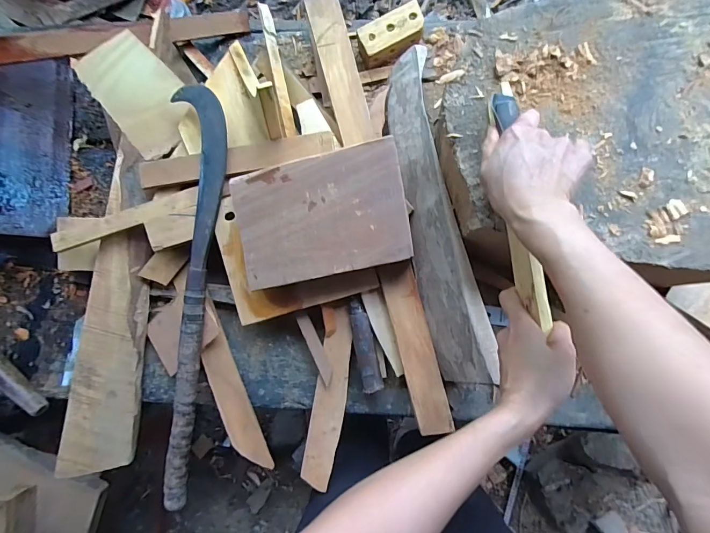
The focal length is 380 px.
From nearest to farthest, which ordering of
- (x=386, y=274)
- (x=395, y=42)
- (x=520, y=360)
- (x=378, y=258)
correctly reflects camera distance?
1. (x=520, y=360)
2. (x=378, y=258)
3. (x=386, y=274)
4. (x=395, y=42)

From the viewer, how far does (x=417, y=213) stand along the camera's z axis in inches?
22.24

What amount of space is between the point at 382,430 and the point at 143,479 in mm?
850

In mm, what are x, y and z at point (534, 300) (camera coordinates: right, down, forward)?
(177, 33, 379)

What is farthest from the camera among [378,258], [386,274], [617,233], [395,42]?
[395,42]

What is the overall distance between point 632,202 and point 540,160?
0.149 meters

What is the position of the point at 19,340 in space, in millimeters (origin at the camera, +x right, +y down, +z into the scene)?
(-594, 132, 677)

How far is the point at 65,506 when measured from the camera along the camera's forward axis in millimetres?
819

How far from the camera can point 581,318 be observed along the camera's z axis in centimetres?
27.1

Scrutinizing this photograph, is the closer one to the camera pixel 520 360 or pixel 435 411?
pixel 520 360

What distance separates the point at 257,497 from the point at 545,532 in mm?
884

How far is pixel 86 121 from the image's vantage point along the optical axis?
70.3cm

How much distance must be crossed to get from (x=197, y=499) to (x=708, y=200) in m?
1.498

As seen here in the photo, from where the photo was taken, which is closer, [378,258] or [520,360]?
[520,360]

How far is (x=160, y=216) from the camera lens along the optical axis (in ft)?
1.869

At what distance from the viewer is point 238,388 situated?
23.75 inches

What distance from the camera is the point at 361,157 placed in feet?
1.642

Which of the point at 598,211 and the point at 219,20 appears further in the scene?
the point at 219,20

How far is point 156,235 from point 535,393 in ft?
1.736

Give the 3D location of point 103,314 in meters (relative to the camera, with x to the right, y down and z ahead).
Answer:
(-0.405, 0.077, 0.617)

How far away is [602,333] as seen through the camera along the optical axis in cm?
25.3

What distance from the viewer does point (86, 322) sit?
2.020 feet

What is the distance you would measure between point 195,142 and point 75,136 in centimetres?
27.6
